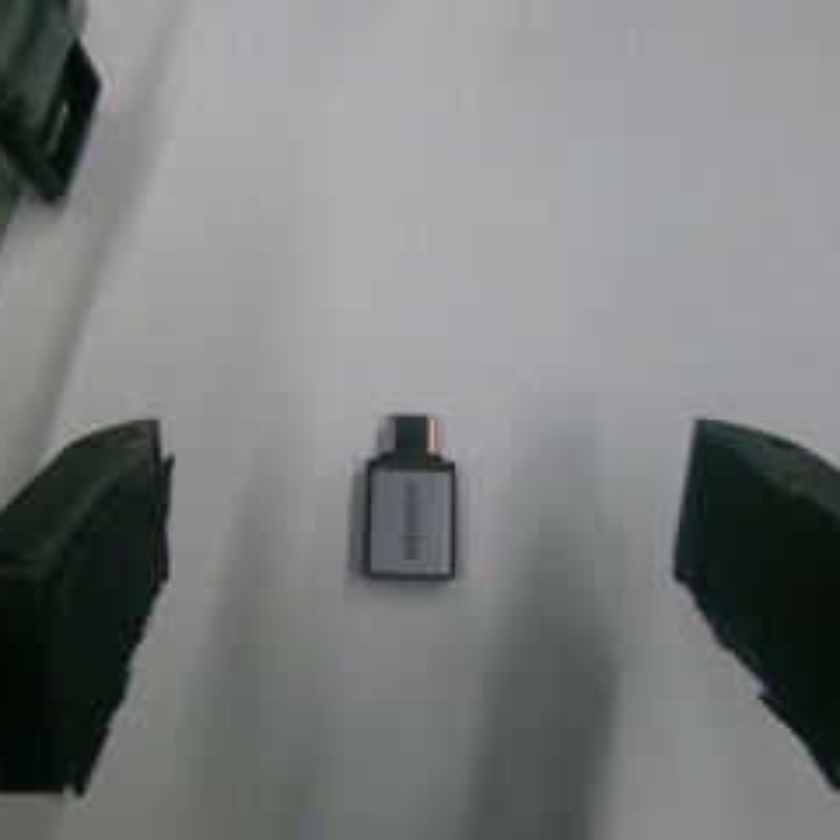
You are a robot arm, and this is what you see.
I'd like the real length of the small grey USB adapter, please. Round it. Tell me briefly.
3 centimetres, roughly.

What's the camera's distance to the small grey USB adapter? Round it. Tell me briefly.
Roughly 12 centimetres.

